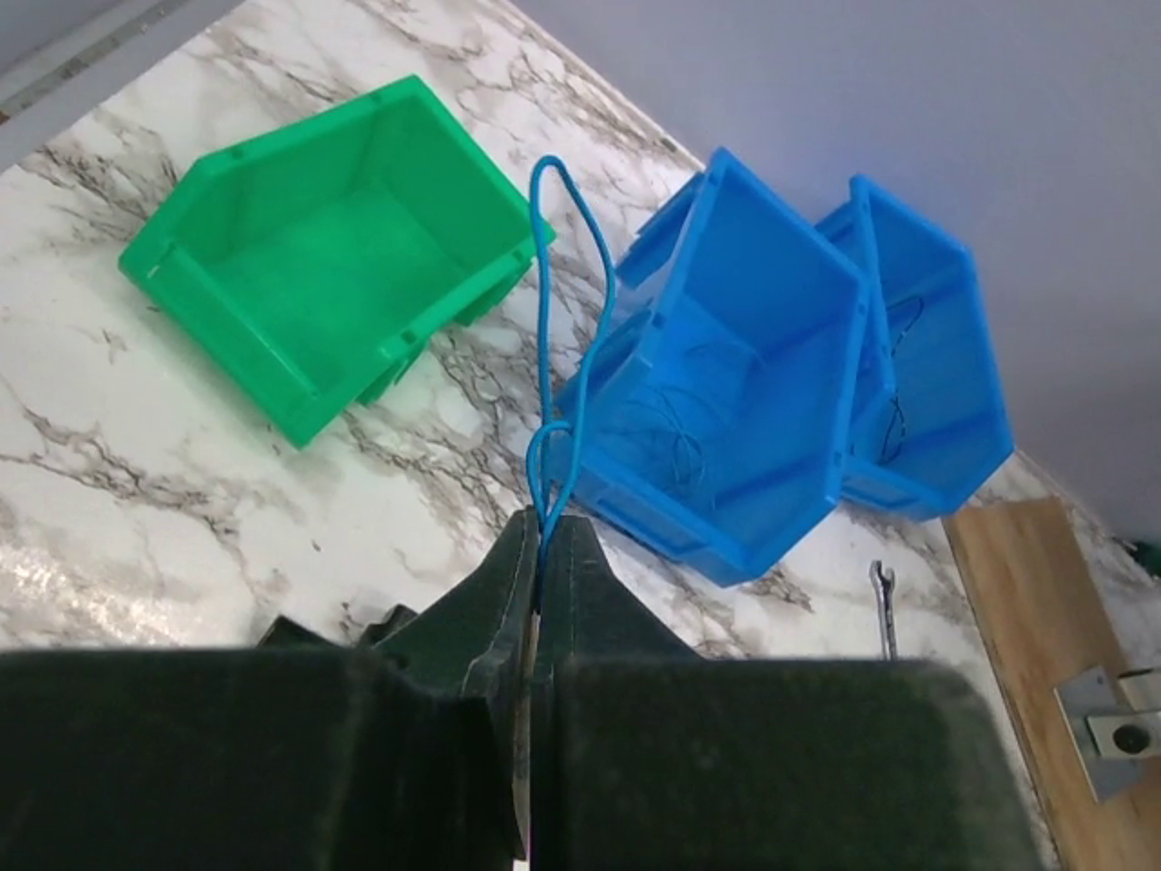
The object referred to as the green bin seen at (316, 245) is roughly 0.182 meters long.
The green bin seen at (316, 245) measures 0.123 meters across.
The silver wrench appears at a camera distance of 0.580 meters.
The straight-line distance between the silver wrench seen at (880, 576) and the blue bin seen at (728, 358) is 0.218 meters.
